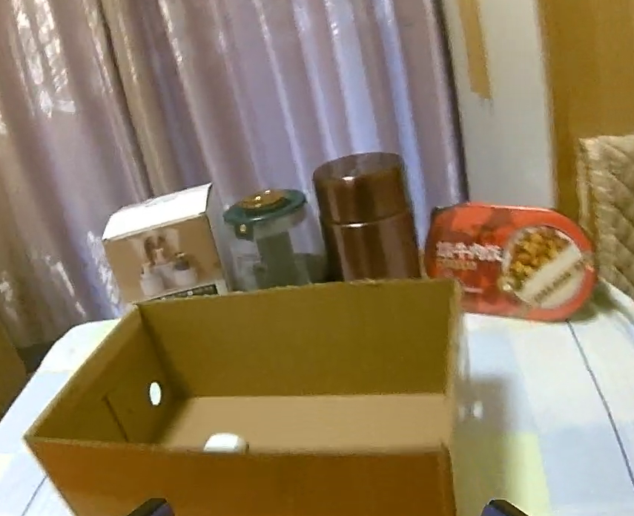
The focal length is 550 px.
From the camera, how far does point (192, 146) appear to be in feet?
5.035

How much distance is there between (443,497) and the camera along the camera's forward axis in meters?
0.305

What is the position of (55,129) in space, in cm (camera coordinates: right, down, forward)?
(-78.7, -42.5, 154.3)

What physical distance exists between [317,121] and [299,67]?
0.158 metres

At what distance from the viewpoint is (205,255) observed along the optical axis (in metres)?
0.648

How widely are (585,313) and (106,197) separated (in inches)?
56.74

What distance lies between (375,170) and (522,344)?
0.818ft

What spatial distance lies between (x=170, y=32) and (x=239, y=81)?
0.788 feet

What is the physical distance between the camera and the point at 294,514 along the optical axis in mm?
342

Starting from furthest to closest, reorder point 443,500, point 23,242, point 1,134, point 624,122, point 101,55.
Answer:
point 23,242, point 1,134, point 101,55, point 624,122, point 443,500

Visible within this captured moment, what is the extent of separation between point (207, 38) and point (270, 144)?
35.5 cm

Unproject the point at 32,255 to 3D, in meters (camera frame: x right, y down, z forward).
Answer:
(-0.968, -0.049, 1.728)

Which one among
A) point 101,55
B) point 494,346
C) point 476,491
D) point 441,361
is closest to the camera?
point 476,491

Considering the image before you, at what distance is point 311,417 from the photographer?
21.06 inches

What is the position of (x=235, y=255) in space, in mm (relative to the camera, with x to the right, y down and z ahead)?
(-97, -5, 663)

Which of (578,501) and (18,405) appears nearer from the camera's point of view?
(578,501)

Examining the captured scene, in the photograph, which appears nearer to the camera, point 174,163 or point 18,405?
point 18,405

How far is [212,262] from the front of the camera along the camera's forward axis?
0.652m

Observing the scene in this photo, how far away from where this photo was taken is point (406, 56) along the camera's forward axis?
4.668 feet

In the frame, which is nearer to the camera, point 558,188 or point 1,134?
point 558,188

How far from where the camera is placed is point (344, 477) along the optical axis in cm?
31.3

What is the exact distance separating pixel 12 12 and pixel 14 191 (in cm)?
58.9

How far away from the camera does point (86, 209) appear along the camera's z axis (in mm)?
1656
